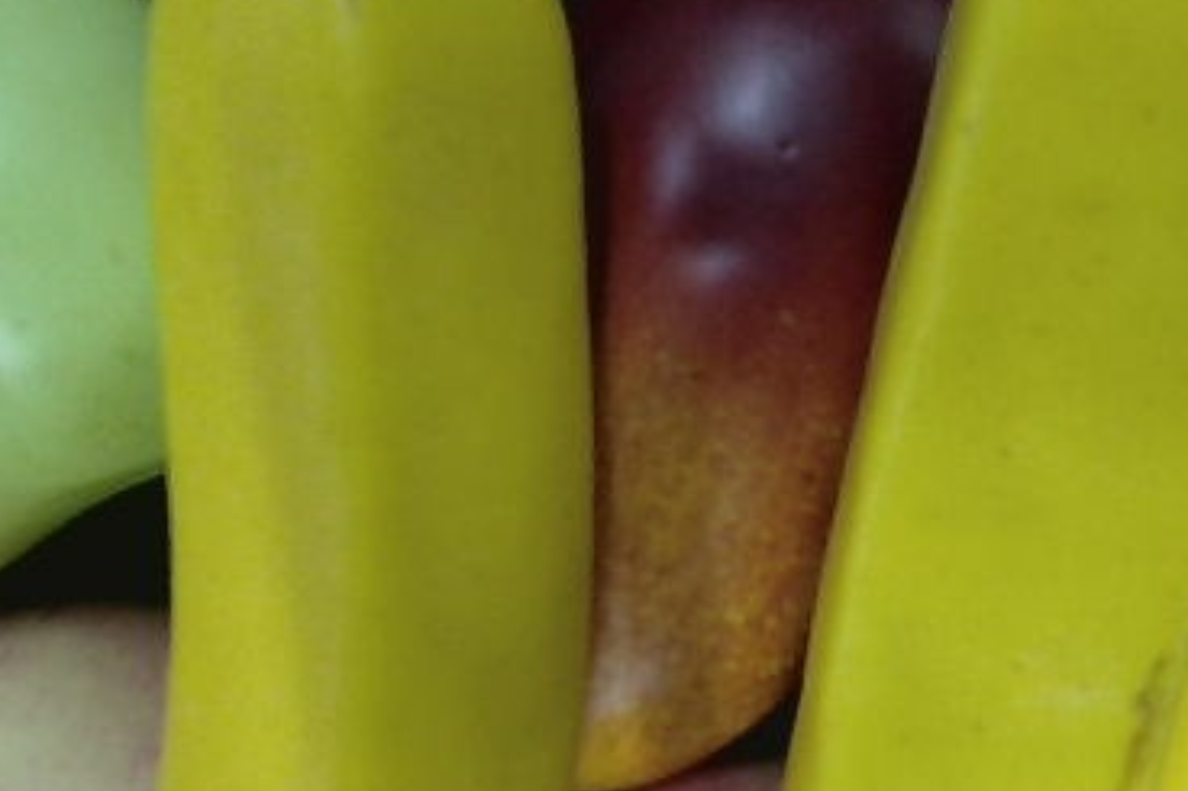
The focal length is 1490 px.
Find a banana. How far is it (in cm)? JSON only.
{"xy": [359, 50], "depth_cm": 12.4}
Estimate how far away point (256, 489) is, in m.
0.137
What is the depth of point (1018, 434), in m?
0.130
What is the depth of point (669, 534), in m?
0.165
